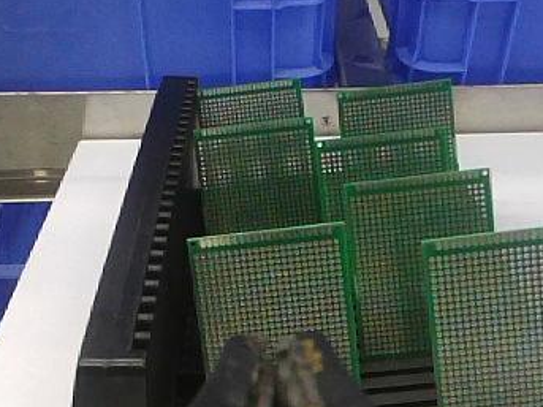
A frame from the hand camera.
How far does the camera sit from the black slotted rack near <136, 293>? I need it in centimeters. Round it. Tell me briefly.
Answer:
The black slotted rack near <136, 293> is at a depth of 26 centimeters.
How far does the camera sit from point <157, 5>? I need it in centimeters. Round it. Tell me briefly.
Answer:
Point <157, 5> is at a depth of 54 centimeters.
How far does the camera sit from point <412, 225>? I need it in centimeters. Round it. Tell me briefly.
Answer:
Point <412, 225> is at a depth of 32 centimeters.
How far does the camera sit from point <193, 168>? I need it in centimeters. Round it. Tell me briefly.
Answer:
Point <193, 168> is at a depth of 38 centimeters.
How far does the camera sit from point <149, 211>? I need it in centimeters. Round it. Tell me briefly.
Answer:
Point <149, 211> is at a depth of 31 centimeters.
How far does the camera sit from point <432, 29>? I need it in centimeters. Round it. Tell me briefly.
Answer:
Point <432, 29> is at a depth of 56 centimeters.
